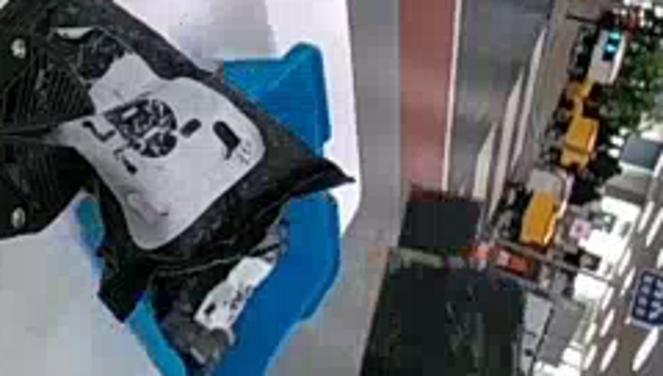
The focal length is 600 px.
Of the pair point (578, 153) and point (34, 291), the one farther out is point (578, 153).
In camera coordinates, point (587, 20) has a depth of 25 feet.
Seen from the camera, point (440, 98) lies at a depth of 13 feet.
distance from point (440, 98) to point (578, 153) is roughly 14 feet
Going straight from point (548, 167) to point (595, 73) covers 4 feet.
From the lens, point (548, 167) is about 25 feet away.
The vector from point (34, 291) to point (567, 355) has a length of 28 feet.
